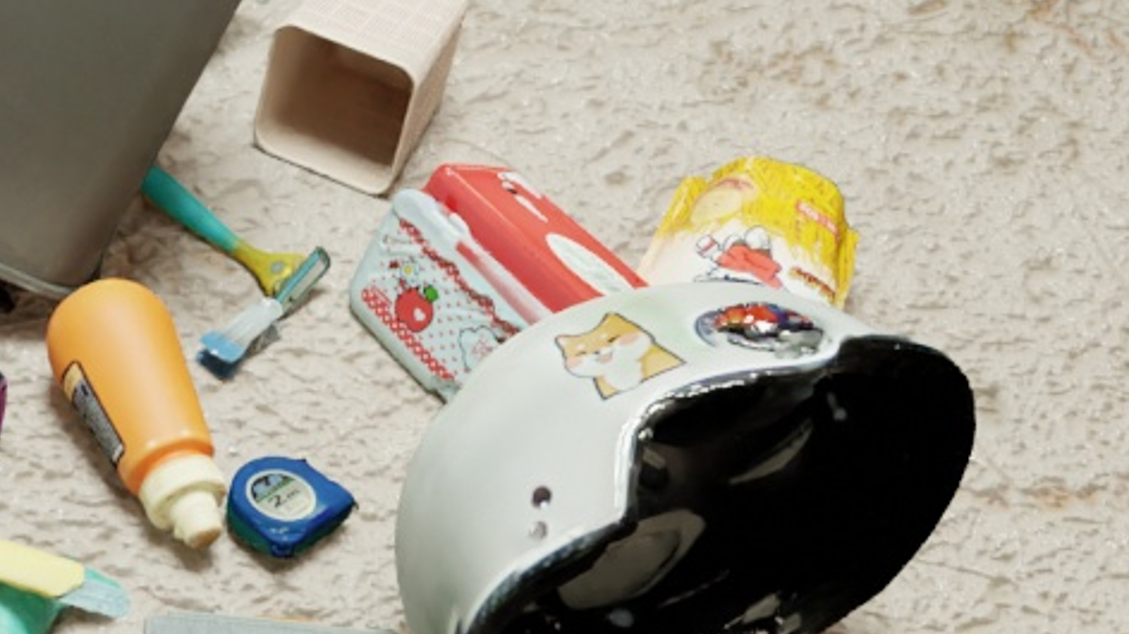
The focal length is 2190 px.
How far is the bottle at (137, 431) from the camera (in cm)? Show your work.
Edge pixels: (94, 280), (193, 550)
Physical size across the view ~ 14.2 cm
Apparent size = sqrt((193 - 94)**2 + (550 - 280)**2) = 288 px
Depth = focal length * physical size / apparent size = 2190 * 14.2 / 288 = 108.0 cm
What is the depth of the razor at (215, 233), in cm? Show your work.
Edge pixels: (142, 184), (323, 275)
Physical size across the view ~ 11.3 cm
Apparent size = sqrt((323 - 142)**2 + (275 - 184)**2) = 203 px
Depth = focal length * physical size / apparent size = 2190 * 11.3 / 203 = 121.9 cm
